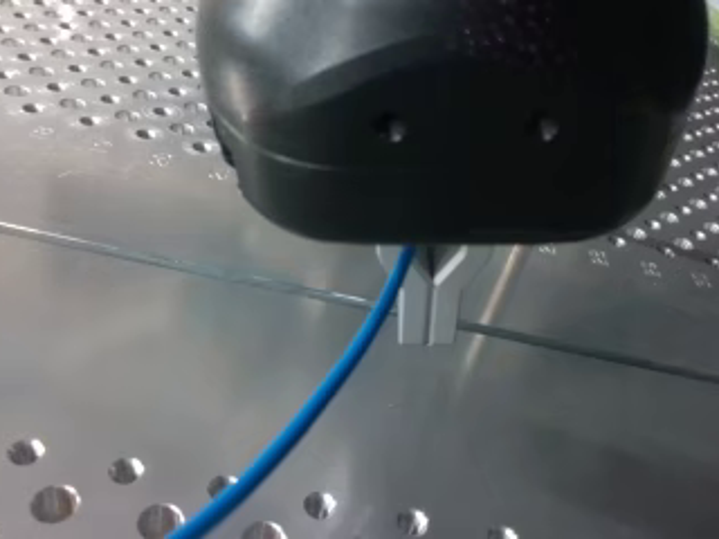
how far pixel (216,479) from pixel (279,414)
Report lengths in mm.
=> about 23 mm
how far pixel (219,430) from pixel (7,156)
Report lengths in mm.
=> about 127 mm
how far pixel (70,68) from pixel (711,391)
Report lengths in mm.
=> about 263 mm
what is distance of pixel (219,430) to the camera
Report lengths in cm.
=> about 15.3 cm
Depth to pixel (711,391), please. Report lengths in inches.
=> about 7.9 in
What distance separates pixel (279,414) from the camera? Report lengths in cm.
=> about 16.0 cm
